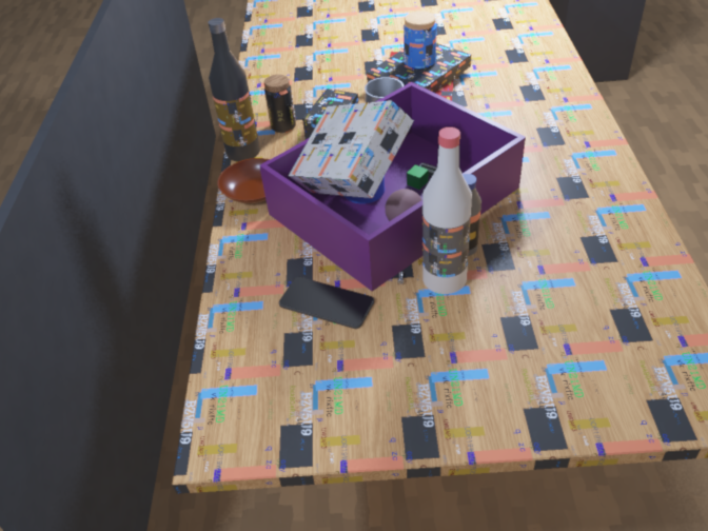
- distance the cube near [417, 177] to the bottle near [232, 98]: 0.4 meters
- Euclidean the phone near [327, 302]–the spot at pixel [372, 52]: 0.9 meters
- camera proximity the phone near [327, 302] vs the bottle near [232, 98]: the phone
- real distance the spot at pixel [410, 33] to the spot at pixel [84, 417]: 1.1 meters
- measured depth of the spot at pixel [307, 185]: 1.4 meters
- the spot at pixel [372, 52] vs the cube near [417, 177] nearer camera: the cube near [417, 177]
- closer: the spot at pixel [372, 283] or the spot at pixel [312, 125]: the spot at pixel [372, 283]
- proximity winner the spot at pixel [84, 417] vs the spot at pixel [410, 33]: the spot at pixel [84, 417]
